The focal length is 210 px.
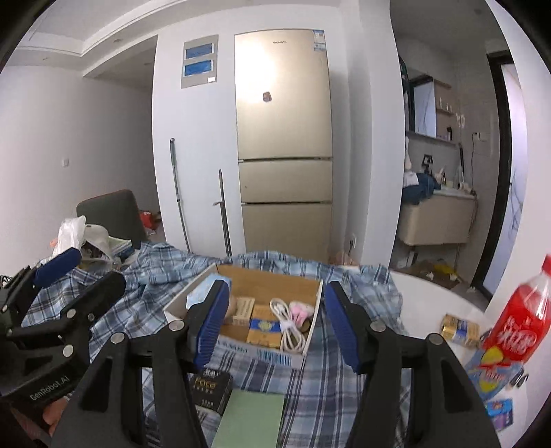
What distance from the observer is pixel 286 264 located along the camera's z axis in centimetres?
48.5

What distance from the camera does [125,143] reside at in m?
2.361

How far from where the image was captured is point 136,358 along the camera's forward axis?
2.13 inches

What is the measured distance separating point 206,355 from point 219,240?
1863 millimetres

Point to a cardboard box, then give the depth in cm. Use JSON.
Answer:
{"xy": [276, 357], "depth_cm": 25.1}

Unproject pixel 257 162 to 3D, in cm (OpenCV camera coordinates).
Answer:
(-9.5, -36.8, 111.9)

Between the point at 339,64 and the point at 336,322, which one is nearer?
the point at 336,322

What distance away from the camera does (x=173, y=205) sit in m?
1.775

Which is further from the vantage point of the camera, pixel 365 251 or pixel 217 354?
pixel 365 251

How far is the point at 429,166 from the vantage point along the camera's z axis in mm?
1430

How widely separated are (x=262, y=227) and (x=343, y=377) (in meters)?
1.062

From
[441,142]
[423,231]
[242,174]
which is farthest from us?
[441,142]

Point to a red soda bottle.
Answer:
(520,321)

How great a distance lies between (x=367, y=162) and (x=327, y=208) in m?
0.425

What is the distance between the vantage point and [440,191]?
1.112 metres

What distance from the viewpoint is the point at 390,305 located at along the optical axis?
0.335 m

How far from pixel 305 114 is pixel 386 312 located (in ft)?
3.366

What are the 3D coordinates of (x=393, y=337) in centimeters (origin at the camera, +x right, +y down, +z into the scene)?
(4.5, 4.1, 6.4)

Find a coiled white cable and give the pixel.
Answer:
(288, 326)

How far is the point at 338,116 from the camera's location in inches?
56.91
